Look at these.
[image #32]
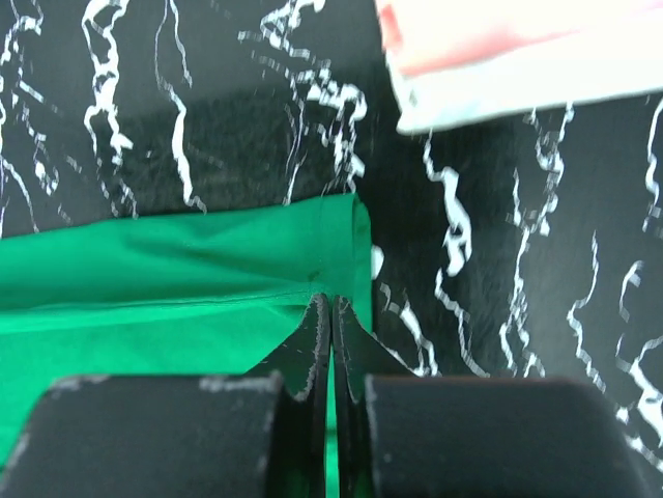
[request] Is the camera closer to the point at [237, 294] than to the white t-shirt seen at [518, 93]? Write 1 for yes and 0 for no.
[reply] 0
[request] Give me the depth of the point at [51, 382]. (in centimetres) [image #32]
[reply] 25.4 centimetres
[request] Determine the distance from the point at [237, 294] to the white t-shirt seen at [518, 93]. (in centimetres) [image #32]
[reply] 16.7 centimetres
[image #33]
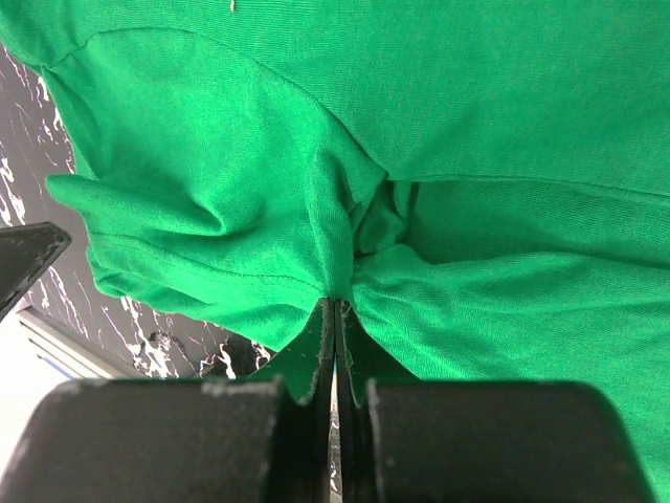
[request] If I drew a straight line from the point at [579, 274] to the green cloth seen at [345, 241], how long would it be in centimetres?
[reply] 7.2 centimetres
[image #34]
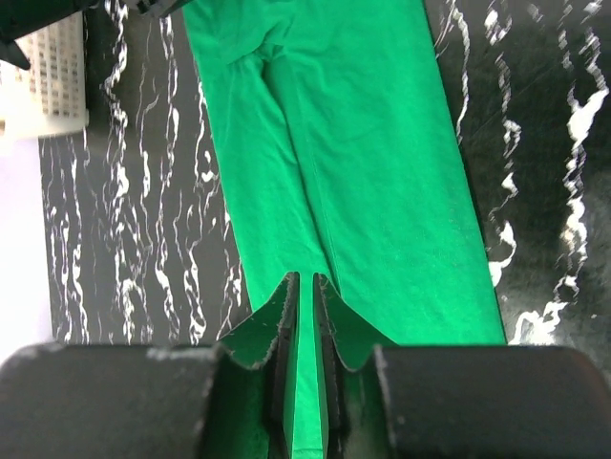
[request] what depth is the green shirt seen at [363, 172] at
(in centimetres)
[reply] 29.0 centimetres
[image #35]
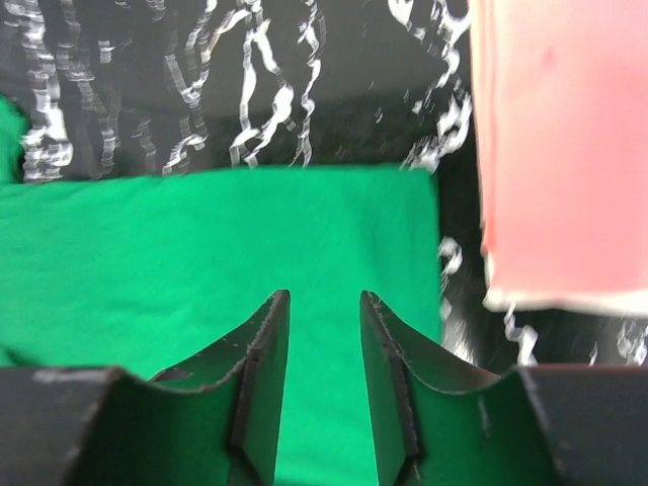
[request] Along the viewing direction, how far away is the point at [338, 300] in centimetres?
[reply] 25.4 centimetres
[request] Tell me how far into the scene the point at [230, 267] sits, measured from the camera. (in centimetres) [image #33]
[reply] 17.6 centimetres
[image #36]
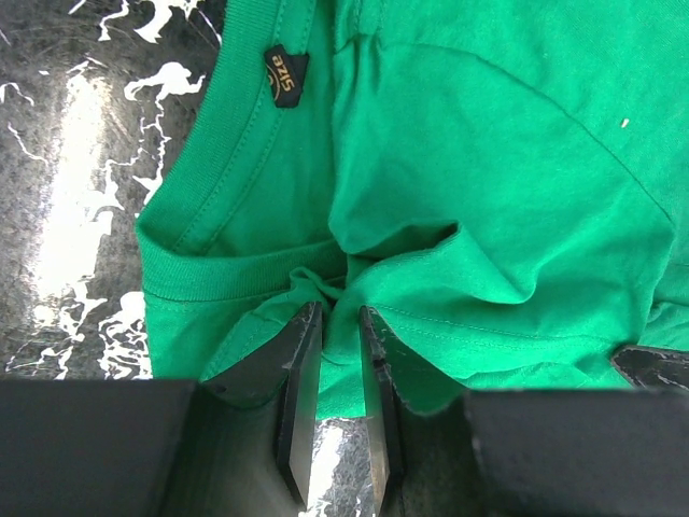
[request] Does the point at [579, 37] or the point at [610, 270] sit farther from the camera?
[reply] the point at [610, 270]
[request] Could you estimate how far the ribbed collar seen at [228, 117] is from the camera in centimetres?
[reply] 13.6 centimetres
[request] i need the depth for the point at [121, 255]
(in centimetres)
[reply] 14.5 centimetres
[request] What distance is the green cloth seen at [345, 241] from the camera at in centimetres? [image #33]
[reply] 14.1 centimetres
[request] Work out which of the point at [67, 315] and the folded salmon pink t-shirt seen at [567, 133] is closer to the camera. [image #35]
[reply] the folded salmon pink t-shirt seen at [567, 133]
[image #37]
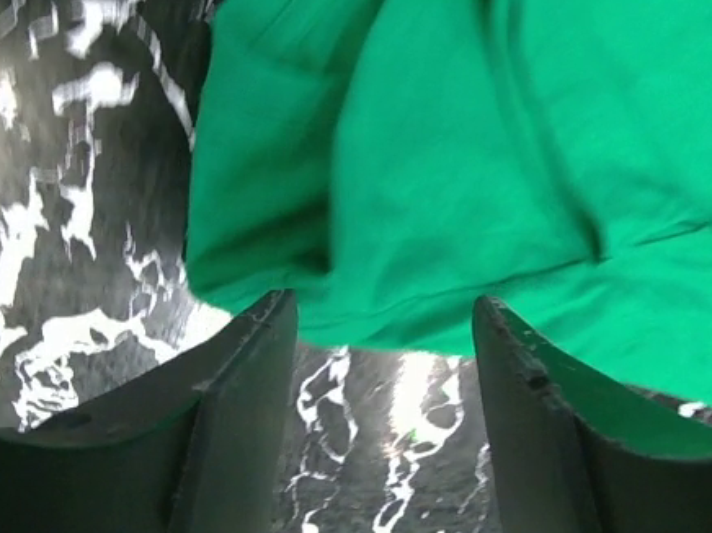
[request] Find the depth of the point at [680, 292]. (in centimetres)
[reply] 29.0 centimetres
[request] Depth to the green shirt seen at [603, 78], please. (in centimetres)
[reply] 24.2 centimetres
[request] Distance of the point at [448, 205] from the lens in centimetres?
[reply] 23.2 centimetres
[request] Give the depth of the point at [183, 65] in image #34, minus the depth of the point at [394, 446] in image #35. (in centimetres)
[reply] 32.1 centimetres
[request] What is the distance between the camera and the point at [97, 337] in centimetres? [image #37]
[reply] 21.1 centimetres
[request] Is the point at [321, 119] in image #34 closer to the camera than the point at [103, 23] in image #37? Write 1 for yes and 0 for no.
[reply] 0
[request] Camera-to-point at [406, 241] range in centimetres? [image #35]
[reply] 22.8 centimetres
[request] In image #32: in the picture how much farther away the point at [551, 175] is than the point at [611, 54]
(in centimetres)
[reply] 3.9 centimetres
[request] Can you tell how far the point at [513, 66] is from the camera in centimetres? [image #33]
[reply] 10.6 centimetres
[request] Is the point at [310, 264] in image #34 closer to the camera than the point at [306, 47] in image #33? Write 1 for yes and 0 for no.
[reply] 0
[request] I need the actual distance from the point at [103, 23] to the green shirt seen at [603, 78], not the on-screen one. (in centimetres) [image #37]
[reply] 18.0 centimetres
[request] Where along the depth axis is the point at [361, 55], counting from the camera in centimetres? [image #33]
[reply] 12.2 centimetres
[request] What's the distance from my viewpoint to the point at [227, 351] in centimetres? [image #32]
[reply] 23.3 centimetres
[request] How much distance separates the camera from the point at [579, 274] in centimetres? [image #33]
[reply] 11.9 centimetres
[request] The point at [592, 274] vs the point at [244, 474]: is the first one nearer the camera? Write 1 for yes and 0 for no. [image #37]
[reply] 0
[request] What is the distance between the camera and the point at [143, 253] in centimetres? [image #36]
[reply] 14.0 centimetres
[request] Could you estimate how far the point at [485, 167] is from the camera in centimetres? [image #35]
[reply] 17.2 centimetres
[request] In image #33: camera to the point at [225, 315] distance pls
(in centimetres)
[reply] 21.1 centimetres
